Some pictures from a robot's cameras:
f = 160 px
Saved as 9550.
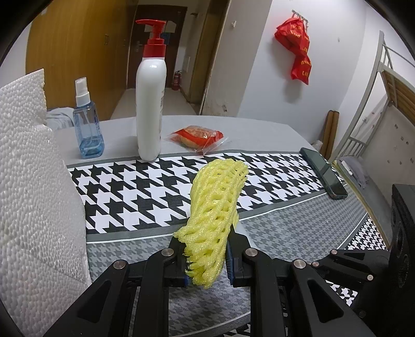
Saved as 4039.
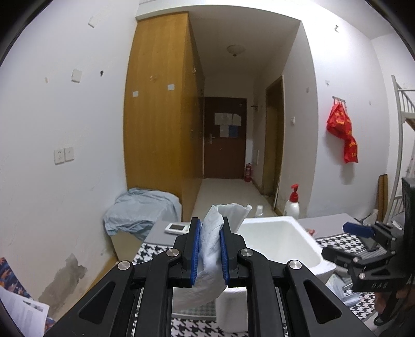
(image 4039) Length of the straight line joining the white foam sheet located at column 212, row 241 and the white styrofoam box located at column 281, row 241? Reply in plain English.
Roughly 27 centimetres.
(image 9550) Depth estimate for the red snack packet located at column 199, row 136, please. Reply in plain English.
26 centimetres from the camera.
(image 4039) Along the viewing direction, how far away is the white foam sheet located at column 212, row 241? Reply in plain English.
Estimated at 10 centimetres.
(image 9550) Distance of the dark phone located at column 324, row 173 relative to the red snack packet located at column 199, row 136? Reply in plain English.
My estimate is 29 centimetres.
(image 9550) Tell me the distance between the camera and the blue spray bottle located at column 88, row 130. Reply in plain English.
It's roughly 18 centimetres from the lens.
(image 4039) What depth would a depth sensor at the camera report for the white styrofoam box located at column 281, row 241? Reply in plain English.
It's roughly 31 centimetres from the lens.
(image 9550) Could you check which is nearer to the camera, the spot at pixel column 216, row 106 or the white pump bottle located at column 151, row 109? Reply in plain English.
The white pump bottle located at column 151, row 109 is the nearer one.
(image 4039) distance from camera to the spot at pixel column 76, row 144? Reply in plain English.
I'd estimate 75 centimetres.
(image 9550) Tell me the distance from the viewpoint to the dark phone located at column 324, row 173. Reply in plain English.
I'd say 29 centimetres.
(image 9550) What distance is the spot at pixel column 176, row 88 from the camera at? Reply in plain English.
Roughly 299 centimetres.
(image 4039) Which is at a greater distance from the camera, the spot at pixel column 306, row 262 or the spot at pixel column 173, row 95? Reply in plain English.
The spot at pixel column 173, row 95 is deeper.
